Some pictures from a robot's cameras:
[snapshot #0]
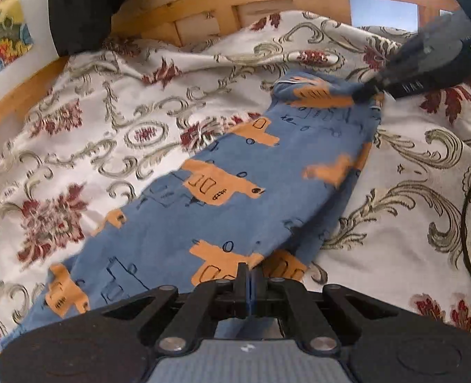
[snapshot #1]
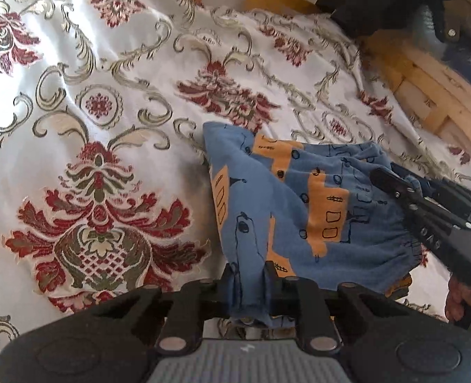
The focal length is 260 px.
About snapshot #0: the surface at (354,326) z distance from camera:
6.1 centimetres
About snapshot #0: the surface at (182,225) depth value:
22.6 centimetres
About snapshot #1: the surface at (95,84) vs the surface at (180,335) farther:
the surface at (95,84)
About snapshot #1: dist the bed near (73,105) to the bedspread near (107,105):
4.8 centimetres
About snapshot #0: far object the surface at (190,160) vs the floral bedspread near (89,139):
the floral bedspread near (89,139)
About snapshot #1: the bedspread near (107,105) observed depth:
27.4 centimetres
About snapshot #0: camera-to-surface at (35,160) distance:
37.8 centimetres
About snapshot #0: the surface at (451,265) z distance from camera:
14.2 centimetres
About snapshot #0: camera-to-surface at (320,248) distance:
18.7 centimetres
